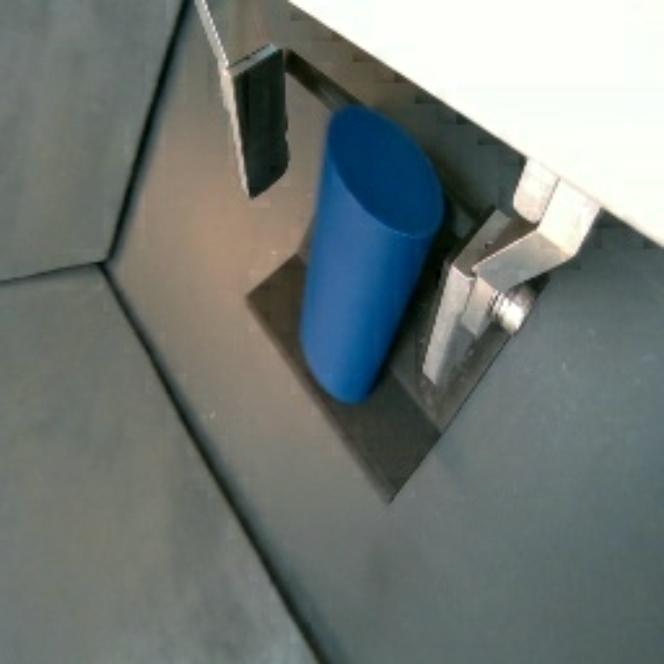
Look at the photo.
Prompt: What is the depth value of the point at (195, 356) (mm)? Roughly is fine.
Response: 325

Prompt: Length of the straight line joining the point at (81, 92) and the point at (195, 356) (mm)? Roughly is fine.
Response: 180

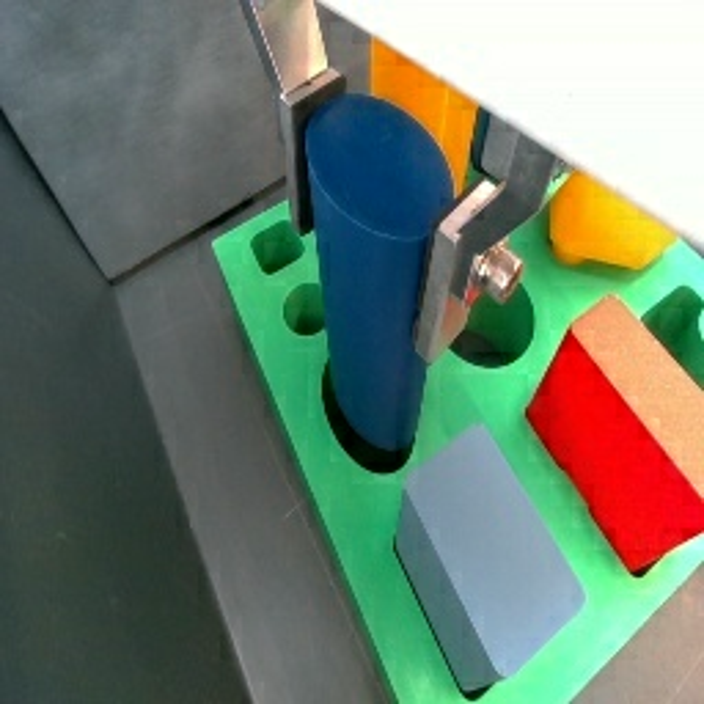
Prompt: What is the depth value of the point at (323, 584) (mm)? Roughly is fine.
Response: 218

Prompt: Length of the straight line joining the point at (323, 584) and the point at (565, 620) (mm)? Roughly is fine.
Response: 127

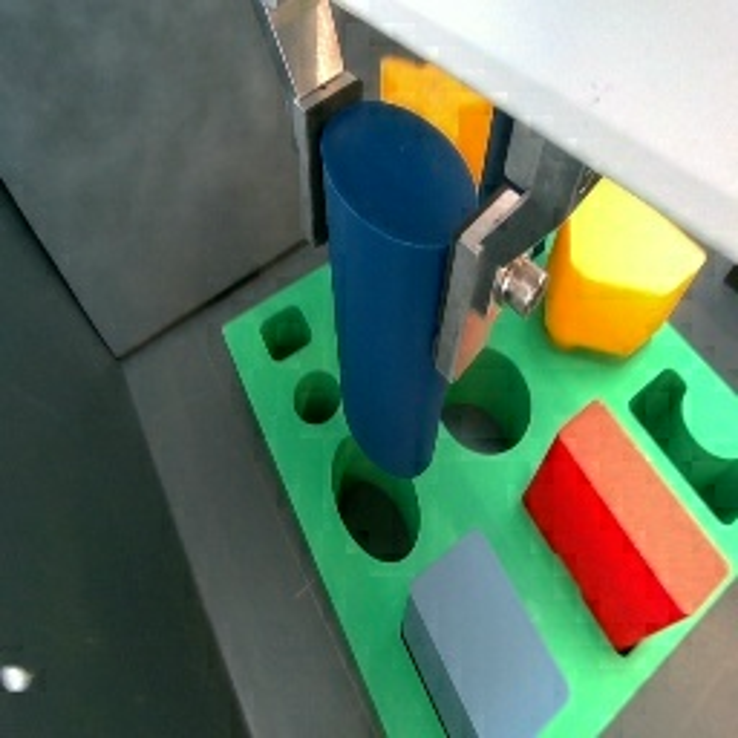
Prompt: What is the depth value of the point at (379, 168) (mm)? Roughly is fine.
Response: 132

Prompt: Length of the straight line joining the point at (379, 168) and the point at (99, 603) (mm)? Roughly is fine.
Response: 171

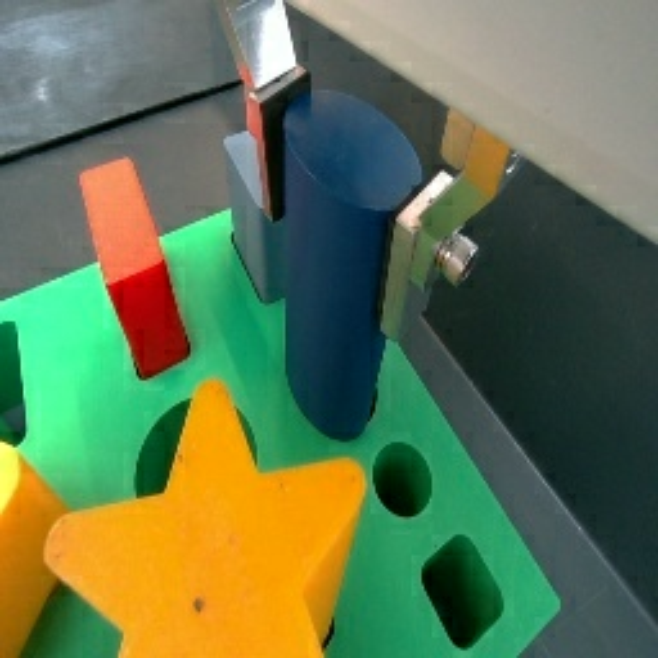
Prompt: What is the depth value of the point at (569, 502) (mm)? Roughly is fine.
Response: 226

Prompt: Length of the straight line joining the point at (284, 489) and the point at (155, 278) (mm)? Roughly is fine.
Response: 119

